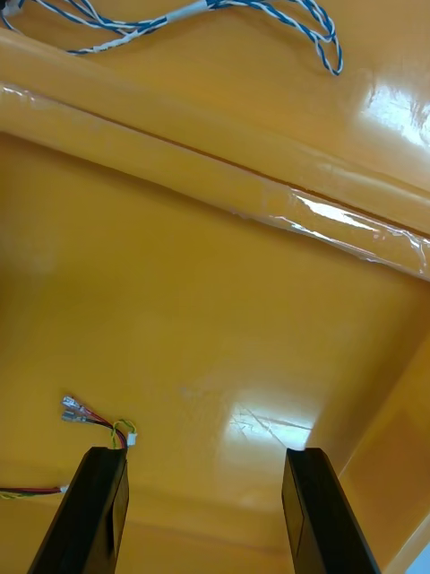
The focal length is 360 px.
Estimate how far from the lens pixel (x=338, y=336) is. Answer: Around 232 millimetres.
how far is it pixel (x=279, y=500) to pixel (x=262, y=56) Answer: Around 311 millimetres.
Does pixel (x=139, y=336) or pixel (x=304, y=43) sit farther from the camera? Answer: Pixel (x=139, y=336).
For this image, determine the depth of pixel (x=262, y=93). Answer: Around 178 millimetres.
Of pixel (x=262, y=56) and pixel (x=227, y=460), which lies nearer to the camera? Answer: Pixel (x=262, y=56).
At what distance from the camera does pixel (x=279, y=500) appear? Answer: Around 285 millimetres.
Using depth, how far is pixel (x=338, y=336) from pixel (x=262, y=93)? Answer: Around 153 millimetres.
